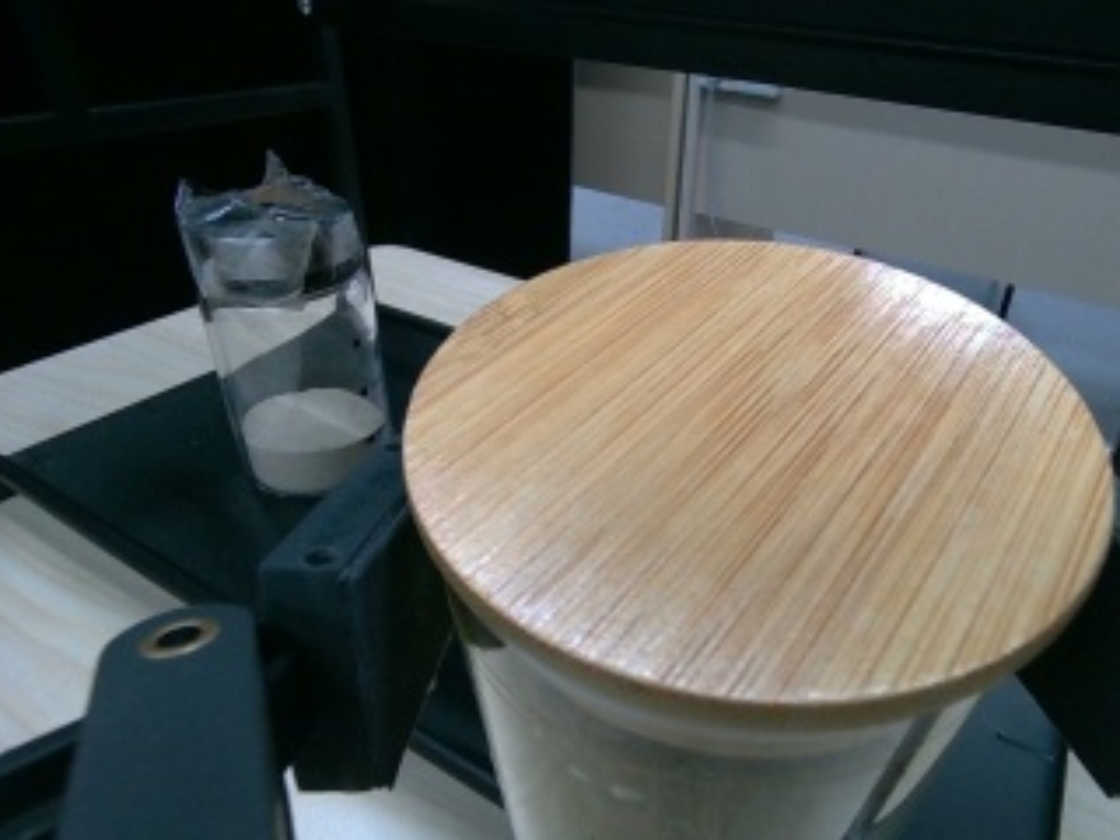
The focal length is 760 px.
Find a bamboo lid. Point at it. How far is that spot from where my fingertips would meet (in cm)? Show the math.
Where the fingertips would meet: at (703, 465), depth ≈ 11.2 cm
Bamboo lid: at (757, 463), depth ≈ 6.0 cm
Ahead = object depth - fingertip depth = 6.0 - 11.2 = -5.2 cm
Right of the fingertips ≈ 0.0 cm
Down from the fingertips ≈ -0.3 cm
Straight-line distance = √(ahead² + right² + down²) = √((-5.2)² + 0.0² + (-0.3)²) = 5.2 cm
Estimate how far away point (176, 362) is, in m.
0.409
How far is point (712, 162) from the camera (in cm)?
165.8
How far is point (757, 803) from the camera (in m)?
0.059
